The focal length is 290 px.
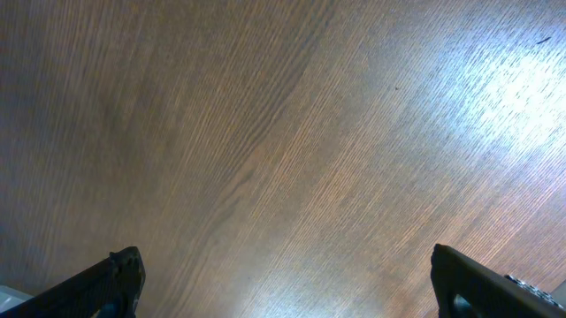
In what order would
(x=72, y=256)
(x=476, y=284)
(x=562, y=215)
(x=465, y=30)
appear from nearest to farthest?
1. (x=476, y=284)
2. (x=465, y=30)
3. (x=562, y=215)
4. (x=72, y=256)

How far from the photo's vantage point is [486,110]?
0.878ft

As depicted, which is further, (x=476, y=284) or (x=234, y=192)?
(x=234, y=192)

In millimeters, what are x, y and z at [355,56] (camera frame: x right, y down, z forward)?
(67, -91, 257)

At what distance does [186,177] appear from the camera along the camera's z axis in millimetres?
306

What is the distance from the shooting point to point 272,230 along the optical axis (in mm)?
323

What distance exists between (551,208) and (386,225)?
171mm

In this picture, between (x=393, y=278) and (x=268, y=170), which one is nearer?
(x=268, y=170)

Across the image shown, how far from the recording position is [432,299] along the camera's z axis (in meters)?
0.348

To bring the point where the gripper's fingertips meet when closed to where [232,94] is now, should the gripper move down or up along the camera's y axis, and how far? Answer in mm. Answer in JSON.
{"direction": "up", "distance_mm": 95}

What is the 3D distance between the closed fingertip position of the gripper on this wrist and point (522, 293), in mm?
62

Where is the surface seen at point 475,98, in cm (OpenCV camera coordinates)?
(18.1, -5.5, 26.4)

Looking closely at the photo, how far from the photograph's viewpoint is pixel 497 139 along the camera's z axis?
0.907ft

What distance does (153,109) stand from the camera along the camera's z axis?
282 mm

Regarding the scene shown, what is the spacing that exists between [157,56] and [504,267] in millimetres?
436

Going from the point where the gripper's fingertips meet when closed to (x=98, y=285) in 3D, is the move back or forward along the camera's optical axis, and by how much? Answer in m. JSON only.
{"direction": "back", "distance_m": 0.019}

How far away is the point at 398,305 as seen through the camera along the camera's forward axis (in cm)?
35.3

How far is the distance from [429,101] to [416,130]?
29 mm

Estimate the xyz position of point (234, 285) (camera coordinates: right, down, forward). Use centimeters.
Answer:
(-5.6, 15.8, 35.4)

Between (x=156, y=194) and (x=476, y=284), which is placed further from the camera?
(x=156, y=194)

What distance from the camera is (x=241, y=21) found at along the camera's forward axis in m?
0.251

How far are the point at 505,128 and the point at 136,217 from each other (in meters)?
0.396

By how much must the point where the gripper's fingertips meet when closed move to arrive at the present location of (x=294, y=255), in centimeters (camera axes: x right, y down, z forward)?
(1.6, 7.9, 23.9)

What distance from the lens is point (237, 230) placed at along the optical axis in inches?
12.83

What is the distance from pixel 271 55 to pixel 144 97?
0.428 feet

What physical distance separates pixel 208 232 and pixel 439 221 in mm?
258

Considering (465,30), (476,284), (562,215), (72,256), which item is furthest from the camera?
(72,256)
